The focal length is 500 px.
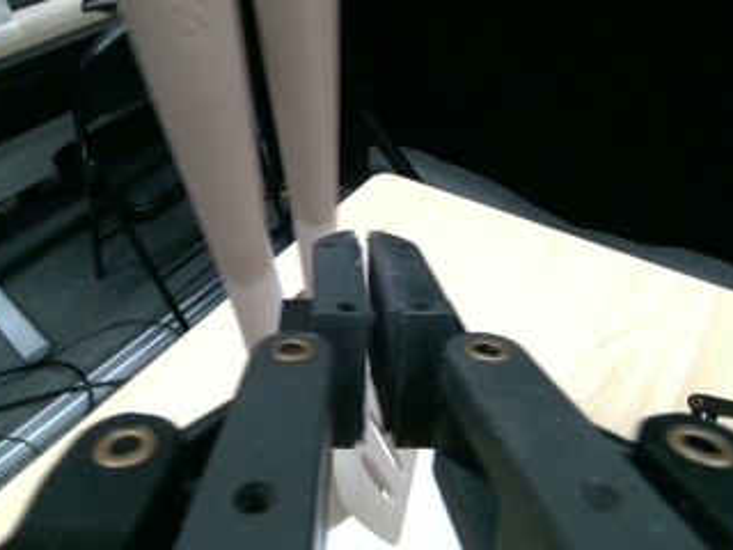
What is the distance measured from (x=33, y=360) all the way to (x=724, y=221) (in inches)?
68.34

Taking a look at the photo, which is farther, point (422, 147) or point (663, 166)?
point (422, 147)

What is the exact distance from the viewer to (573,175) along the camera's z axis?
53.04 inches

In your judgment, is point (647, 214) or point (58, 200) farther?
point (58, 200)

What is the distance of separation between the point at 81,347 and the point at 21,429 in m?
0.247

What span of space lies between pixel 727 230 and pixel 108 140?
58.89 inches

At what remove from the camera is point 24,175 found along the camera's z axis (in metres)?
1.379

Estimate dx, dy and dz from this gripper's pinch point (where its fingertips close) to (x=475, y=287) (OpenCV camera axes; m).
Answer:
(0.115, 0.007, 0.433)

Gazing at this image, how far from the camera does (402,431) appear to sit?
9.1 centimetres

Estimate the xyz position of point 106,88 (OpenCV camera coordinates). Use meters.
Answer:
(-0.482, -0.346, 0.877)

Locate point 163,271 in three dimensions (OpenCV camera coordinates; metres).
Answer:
(-0.625, -0.010, 1.481)

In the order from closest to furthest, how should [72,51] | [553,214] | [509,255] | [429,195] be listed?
1. [509,255]
2. [429,195]
3. [72,51]
4. [553,214]

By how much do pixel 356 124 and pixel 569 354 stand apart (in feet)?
4.125

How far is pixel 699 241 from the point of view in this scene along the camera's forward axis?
1.259 metres

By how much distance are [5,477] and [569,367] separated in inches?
47.14

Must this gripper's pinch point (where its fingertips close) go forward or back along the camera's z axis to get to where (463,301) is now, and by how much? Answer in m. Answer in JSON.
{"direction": "forward", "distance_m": 0.419}

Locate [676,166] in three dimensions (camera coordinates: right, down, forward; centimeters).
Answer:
(69.7, -24.6, 117.5)

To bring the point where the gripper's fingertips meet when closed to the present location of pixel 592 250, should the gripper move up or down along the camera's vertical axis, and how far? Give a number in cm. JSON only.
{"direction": "up", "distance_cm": 3.4}

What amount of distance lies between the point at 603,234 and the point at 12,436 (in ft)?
5.199

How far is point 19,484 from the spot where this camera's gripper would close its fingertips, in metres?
0.444

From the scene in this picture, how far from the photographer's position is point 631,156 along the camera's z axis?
4.018 feet

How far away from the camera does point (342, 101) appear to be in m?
1.544

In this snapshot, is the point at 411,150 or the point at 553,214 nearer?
the point at 553,214

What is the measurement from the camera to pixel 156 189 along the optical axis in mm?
1091

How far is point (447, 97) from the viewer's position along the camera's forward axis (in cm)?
147.2

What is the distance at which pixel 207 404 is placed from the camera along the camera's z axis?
450 millimetres

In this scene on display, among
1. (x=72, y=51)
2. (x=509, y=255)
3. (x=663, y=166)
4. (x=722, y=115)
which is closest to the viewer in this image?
(x=509, y=255)
